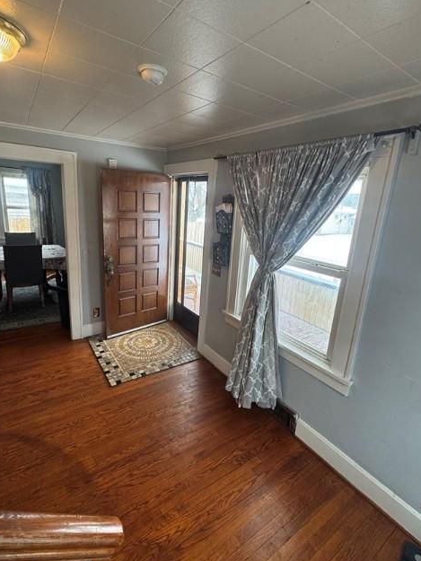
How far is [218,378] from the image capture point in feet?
9.05

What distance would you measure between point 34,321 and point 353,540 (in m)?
3.83

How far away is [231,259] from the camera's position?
2.55 m

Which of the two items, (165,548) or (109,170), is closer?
(165,548)

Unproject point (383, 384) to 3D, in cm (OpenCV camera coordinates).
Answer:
(99, 59, 161)

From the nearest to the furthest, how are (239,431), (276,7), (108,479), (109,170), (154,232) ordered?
(276,7), (108,479), (239,431), (109,170), (154,232)

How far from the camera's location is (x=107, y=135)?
2.76 metres

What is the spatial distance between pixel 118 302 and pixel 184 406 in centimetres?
152

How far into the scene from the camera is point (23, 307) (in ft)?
13.2

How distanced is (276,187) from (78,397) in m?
2.34

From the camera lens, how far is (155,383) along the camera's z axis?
8.49ft

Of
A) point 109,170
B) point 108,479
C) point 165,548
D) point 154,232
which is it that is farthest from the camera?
point 154,232

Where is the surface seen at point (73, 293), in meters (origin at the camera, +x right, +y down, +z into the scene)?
(-1.61, 0.15, 3.17)

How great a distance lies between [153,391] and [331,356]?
154cm

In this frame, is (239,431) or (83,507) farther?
(239,431)

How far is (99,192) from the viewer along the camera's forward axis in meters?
3.06

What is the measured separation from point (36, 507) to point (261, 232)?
2158 mm

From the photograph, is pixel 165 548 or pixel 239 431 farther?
pixel 239 431

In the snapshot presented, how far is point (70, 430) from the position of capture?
79.7 inches

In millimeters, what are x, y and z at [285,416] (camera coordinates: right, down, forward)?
(577, 1050, 2192)

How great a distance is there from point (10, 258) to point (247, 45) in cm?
390

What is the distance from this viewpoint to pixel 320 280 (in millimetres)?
1961

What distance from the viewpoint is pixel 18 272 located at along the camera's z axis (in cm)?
375
